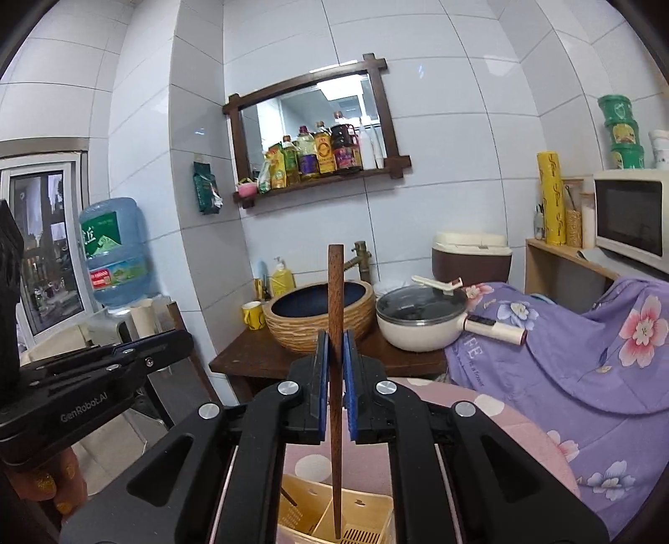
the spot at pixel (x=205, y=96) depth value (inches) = 34.4
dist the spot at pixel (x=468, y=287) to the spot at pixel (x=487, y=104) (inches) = 31.8
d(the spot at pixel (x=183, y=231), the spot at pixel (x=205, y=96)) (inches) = 26.4
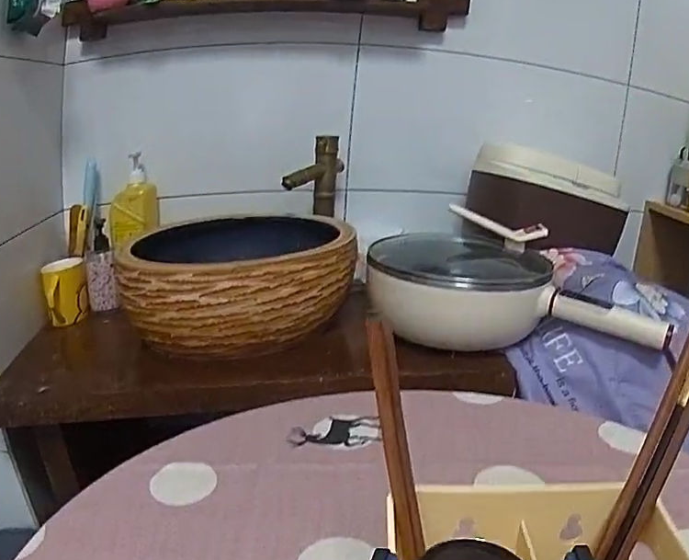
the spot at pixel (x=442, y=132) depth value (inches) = 44.6
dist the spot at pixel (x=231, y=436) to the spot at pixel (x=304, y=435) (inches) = 3.3
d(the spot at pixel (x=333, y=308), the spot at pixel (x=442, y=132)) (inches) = 19.6
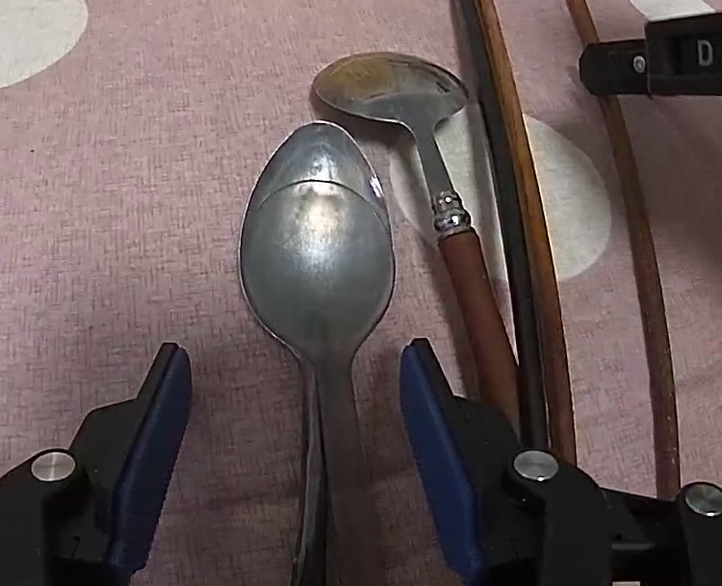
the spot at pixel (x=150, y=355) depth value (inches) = 5.2
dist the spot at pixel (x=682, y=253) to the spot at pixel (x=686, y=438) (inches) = 2.4
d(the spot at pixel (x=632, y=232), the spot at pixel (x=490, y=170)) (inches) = 2.0
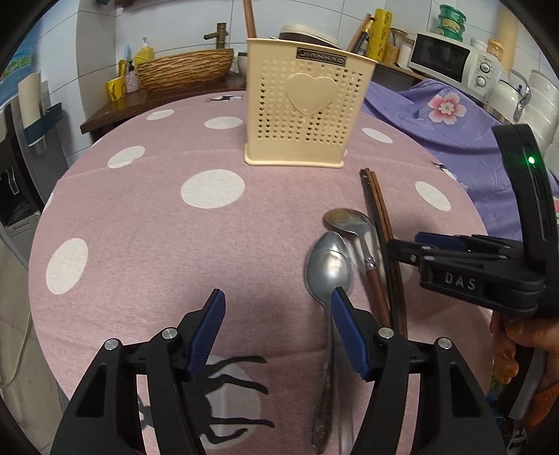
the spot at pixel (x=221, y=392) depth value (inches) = 4.1
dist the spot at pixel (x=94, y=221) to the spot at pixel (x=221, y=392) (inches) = 8.6
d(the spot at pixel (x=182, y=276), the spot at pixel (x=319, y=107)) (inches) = 8.6
